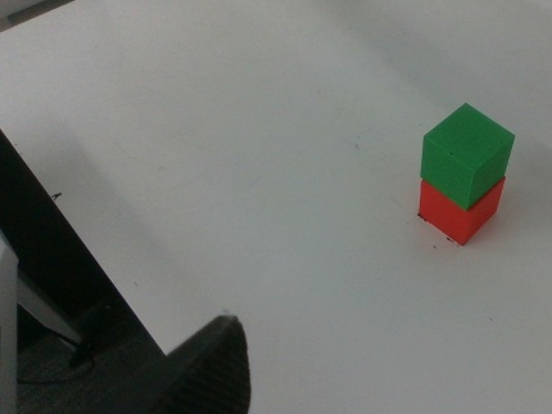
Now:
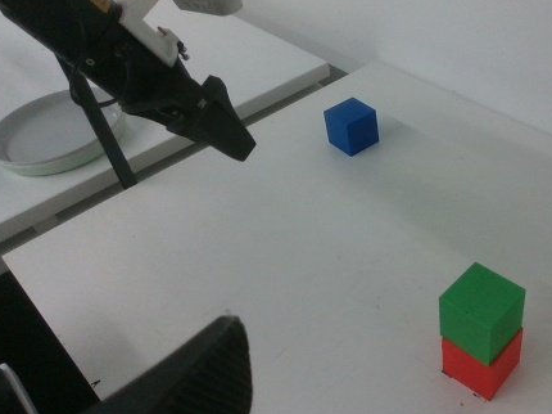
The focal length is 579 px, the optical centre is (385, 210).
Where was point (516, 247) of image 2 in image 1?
[507, 98]
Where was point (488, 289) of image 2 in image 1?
[477, 131]
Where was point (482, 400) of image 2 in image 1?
[455, 244]
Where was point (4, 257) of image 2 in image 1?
out of view
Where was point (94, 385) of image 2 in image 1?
[54, 197]
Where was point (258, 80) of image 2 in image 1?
out of view
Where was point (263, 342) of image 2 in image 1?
[234, 170]
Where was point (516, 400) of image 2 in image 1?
[489, 247]
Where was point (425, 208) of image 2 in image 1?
[415, 48]
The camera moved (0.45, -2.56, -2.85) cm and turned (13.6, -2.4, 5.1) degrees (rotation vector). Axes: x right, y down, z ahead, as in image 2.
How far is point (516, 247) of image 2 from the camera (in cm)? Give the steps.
Match in image 1: (507, 98)
Lens distortion: small
Corrected for the turn = (507, 98) rotated by (-13.6, 2.4, -5.1) degrees = (526, 225)
Parallax in y = 225 - 247 = -22 px
Pixels from centre = 225 - 210 = 15 px
Depth = (focal length · move down - pixels from centre · move ahead) / parallax = (579 · (-2.56) - 15 · (-2.85)) / (-22) = (-1482.24 - (-42.75)) / (-22) = -1439.49 / (-22) = 65.4 cm
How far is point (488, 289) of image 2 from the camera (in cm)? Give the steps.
Match in image 1: (477, 131)
Lens distortion: small
Corrected for the turn = (477, 131) rotated by (-13.6, 2.4, -5.1) degrees = (500, 260)
Parallax in y = 260 - 289 = -29 px
Pixels from centre = 260 - 210 = 50 px
Depth = (focal length · move down - pixels from centre · move ahead) / parallax = (579 · (-2.56) - 50 · (-2.85)) / (-29) = (-1482.24 - (-142.5)) / (-29) = -1339.74 / (-29) = 46.2 cm
